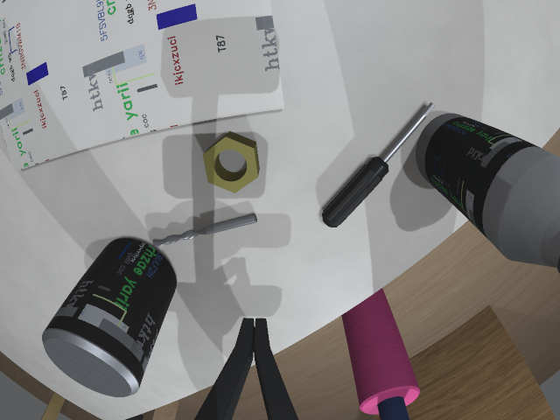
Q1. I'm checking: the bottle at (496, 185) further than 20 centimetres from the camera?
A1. No.

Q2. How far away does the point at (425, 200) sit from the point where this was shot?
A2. About 20.3 centimetres.

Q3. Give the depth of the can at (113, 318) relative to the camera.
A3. About 14.8 centimetres.

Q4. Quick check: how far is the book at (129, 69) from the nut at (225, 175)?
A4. About 9.4 centimetres.

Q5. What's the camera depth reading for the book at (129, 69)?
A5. About 14.8 centimetres.

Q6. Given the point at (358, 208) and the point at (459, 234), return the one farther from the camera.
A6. The point at (459, 234).

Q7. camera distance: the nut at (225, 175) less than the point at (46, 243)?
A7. Yes.

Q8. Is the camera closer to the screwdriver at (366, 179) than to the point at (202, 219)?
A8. Yes.

